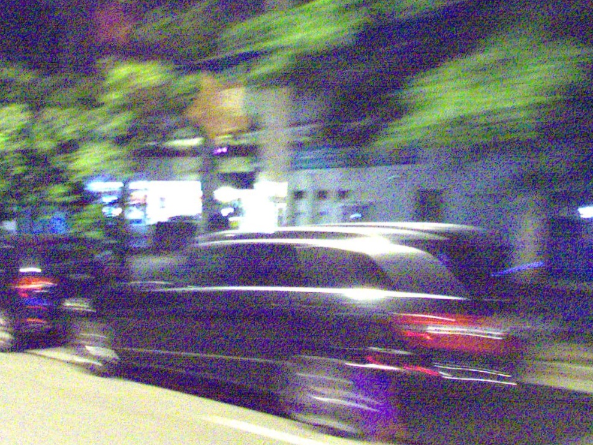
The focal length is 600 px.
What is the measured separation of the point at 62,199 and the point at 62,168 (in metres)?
0.89

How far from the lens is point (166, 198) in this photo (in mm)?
10650

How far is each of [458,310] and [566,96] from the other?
2375mm

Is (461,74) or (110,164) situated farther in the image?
(110,164)

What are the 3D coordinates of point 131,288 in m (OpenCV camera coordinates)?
(-1.65, 0.65, 5.83)

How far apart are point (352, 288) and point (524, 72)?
2623 mm

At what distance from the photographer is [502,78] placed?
5981 mm

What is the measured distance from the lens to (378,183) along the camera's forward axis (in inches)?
901

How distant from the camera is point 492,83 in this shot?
557 centimetres

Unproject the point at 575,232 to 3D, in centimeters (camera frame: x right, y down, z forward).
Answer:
(607, 22, 1403)

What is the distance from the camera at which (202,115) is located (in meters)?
10.1

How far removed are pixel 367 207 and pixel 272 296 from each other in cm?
1853

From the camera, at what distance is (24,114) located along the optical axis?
10.2 meters

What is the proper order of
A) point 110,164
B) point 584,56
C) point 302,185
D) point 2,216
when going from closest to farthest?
point 584,56 → point 110,164 → point 2,216 → point 302,185

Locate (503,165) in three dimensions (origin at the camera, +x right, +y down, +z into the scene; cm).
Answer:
(657, -176, 2026)

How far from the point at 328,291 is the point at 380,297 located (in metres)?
0.39

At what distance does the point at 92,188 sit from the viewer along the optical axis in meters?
12.5

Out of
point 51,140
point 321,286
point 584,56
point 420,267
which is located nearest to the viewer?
point 420,267

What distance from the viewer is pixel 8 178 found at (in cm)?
1379

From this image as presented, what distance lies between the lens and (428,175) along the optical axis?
21744 mm

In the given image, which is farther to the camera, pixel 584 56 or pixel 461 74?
pixel 461 74

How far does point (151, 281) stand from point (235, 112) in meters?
4.73
